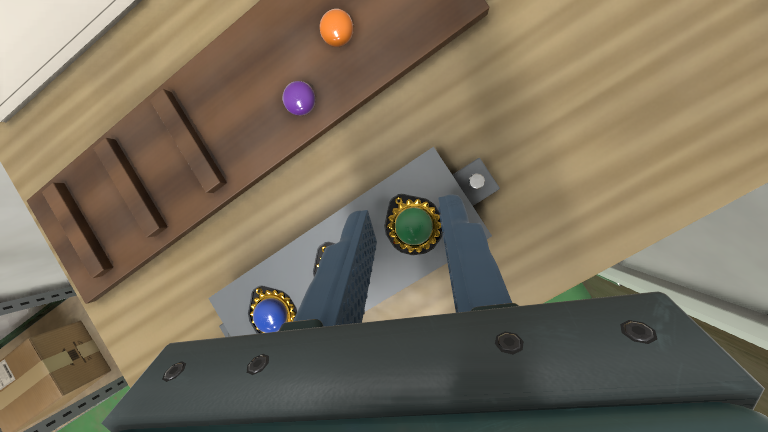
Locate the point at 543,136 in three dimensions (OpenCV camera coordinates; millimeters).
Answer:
(100, -50, 191)

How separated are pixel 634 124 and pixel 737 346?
1.558ft

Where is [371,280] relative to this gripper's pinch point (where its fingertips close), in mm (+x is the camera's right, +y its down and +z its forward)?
(-19, 38, 35)

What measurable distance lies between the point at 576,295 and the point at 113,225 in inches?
43.00

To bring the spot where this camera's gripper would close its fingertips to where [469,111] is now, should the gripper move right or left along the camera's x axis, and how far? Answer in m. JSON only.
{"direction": "right", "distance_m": 0.044}

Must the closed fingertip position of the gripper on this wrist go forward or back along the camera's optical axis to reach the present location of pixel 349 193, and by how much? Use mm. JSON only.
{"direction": "forward", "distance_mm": 61}

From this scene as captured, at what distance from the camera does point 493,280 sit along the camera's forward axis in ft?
0.28

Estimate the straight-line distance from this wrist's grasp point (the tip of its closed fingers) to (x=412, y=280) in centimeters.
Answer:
4.9

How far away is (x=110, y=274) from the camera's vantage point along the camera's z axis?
0.24 m

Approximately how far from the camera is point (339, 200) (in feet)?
0.70

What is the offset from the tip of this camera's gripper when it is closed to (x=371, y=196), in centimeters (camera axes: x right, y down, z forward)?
(-1.9, -1.4, 3.3)

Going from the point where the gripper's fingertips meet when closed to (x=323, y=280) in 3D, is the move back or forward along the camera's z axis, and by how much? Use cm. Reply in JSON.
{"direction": "back", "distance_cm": 4.7}

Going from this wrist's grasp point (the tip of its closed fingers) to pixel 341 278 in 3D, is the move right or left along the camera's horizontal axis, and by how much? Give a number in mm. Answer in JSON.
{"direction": "left", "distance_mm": 26}

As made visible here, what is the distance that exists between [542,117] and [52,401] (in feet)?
5.08

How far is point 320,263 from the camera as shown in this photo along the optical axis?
0.382 ft

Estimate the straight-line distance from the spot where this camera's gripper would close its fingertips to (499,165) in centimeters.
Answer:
8.5

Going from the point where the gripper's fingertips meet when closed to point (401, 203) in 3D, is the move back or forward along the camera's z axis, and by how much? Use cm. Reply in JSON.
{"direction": "forward", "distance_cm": 3.0}

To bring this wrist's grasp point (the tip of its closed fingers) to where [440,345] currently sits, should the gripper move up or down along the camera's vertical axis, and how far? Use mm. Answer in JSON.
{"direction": "down", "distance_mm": 22}

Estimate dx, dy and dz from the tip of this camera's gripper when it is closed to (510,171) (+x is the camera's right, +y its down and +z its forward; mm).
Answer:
(70, -31, 43)

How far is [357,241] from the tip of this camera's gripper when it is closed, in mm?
36
